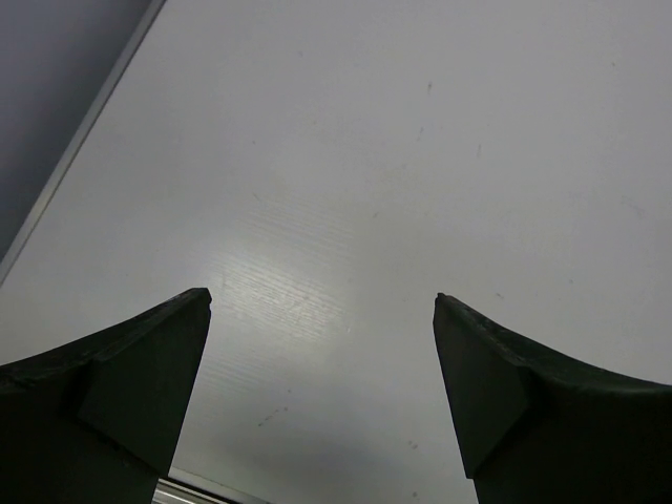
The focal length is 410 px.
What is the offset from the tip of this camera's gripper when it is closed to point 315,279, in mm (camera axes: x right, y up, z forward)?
(-13, -5, 233)

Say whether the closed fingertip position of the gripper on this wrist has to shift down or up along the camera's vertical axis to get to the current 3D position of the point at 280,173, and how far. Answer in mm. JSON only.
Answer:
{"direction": "up", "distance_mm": 97}

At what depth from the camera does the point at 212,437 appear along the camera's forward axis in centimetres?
34.5

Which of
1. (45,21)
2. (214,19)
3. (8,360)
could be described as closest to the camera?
(8,360)

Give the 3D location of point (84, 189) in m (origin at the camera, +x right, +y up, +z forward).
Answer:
(-0.236, 0.062, 0.383)

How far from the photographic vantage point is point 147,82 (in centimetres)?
41.3

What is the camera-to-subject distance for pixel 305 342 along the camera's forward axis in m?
0.369

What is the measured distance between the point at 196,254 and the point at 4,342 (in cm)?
17.5

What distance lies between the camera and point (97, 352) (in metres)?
0.088

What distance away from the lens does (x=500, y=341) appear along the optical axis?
0.315 feet

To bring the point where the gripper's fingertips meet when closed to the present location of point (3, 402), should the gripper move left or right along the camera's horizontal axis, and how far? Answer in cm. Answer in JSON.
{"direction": "left", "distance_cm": 4.2}

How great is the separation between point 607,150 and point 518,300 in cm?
19.9

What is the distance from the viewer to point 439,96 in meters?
0.436

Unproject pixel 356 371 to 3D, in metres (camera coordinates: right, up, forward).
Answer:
(0.018, -0.102, 0.367)

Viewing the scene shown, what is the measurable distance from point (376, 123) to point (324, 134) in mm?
55

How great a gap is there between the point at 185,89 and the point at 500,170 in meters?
0.331

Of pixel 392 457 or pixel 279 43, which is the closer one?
pixel 392 457

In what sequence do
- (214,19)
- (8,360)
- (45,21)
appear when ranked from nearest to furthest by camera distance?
(8,360), (45,21), (214,19)

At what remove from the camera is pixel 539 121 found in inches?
17.25

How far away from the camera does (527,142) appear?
0.432 metres

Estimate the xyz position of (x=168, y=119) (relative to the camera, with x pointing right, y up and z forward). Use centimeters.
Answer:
(-16.6, 13.5, 40.6)

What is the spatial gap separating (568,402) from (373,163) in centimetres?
36.8

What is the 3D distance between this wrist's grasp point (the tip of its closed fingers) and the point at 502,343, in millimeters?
70

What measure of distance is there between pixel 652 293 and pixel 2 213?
0.635 metres

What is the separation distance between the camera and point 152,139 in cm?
39.9

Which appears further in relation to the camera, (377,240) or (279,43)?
(279,43)
